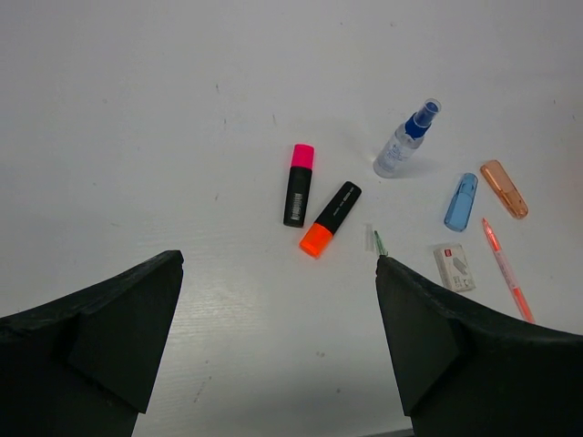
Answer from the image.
Give the along-axis distance from the fingertip plane to the thin orange pen.
=> Roughly 0.158 m ahead of the tips.
I need the distance from the fingertips to the blue marker near <456, 220>.
=> approx 0.357 m
sideways move needed to align with the thin orange pen?
=> It comes to 0.266 m to the right.
